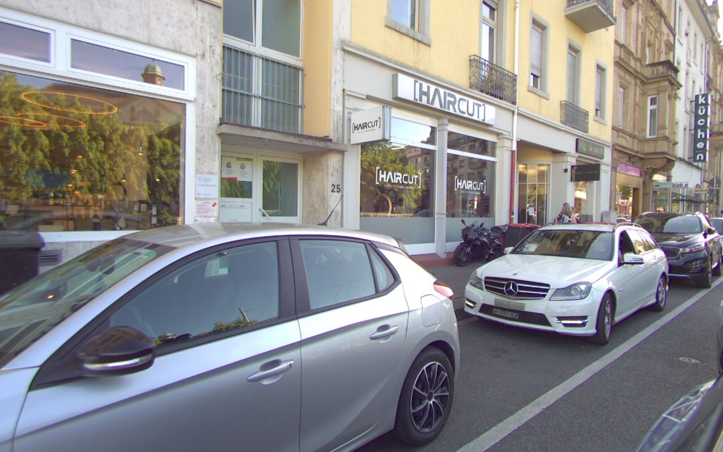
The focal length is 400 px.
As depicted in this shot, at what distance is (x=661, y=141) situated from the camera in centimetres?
2099

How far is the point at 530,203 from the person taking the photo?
1777cm

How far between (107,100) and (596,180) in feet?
60.8

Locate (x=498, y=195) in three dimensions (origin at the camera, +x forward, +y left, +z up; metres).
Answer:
(12.24, -4.10, 0.90)

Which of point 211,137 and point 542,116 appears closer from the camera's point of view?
point 211,137

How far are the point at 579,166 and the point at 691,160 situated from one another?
69.2ft

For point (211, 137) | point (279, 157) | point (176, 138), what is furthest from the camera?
point (279, 157)

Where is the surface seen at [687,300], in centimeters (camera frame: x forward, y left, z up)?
(746, -586, -129)

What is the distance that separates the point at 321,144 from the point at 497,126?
6.54m

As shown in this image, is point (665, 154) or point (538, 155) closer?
point (538, 155)

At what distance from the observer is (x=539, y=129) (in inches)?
529

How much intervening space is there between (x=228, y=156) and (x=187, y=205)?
5.21ft

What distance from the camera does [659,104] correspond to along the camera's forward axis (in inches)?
836

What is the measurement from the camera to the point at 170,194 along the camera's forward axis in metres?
7.06

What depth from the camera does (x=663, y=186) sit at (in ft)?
79.3

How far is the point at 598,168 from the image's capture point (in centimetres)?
1486

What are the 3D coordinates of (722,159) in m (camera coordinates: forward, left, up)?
(40.59, -35.59, 6.31)

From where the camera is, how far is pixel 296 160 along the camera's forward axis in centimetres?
817

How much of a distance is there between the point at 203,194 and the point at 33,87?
8.80ft

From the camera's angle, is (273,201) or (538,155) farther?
(538,155)

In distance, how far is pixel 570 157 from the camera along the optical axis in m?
15.3

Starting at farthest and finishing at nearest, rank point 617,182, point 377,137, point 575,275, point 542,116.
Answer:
point 617,182 → point 542,116 → point 377,137 → point 575,275

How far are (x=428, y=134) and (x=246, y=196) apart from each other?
4849mm
